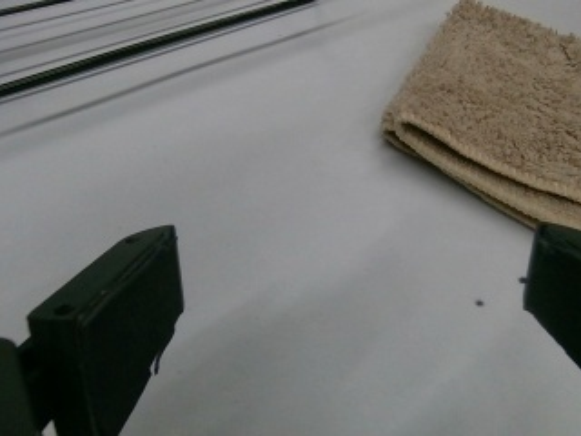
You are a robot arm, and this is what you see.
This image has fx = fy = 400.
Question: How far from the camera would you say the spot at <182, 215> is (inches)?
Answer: 6.0in

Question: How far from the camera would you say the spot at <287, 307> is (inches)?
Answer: 5.3in

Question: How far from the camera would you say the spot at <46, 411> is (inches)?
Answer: 2.4in

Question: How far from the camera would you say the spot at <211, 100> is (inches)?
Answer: 7.5in

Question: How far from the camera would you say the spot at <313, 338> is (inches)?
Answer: 5.0in

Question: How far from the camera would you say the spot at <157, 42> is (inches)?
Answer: 8.4in

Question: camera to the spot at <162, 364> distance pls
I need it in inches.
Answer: 4.8in

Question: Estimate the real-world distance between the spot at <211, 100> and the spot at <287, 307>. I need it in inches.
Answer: 4.3in

